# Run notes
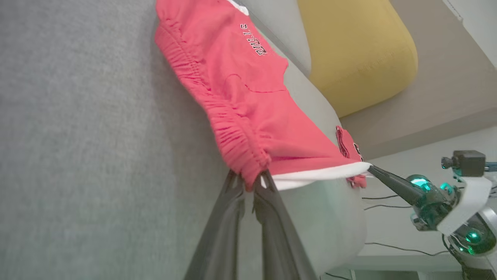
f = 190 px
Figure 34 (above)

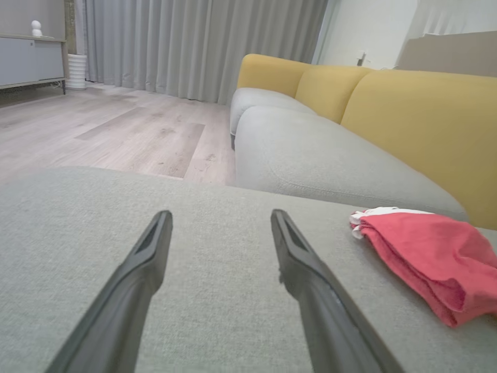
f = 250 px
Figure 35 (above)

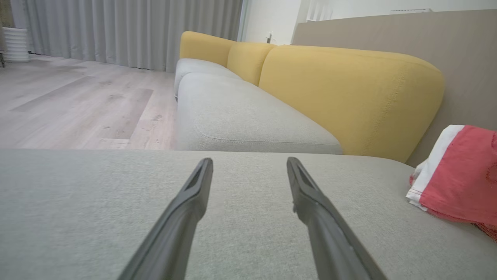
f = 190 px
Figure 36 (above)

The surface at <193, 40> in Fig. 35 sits 312.6 centimeters from the camera.
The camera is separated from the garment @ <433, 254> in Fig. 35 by 26.5 centimeters.
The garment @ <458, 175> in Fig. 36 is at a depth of 27.7 centimeters.
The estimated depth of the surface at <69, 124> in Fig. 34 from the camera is 11.6 centimeters.
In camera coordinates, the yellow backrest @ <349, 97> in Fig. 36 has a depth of 74.3 centimeters.
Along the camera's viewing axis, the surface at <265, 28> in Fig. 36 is 218.8 centimeters out.
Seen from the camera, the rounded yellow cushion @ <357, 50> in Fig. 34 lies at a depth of 68.4 centimeters.
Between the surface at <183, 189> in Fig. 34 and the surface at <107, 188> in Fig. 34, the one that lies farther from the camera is the surface at <183, 189> in Fig. 34.
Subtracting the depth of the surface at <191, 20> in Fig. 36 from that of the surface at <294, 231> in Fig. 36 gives -267.4 centimeters.
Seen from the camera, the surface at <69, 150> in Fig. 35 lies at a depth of 123.8 centimeters.
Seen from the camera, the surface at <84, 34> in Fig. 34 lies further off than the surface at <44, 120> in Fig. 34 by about 2.7 centimeters.
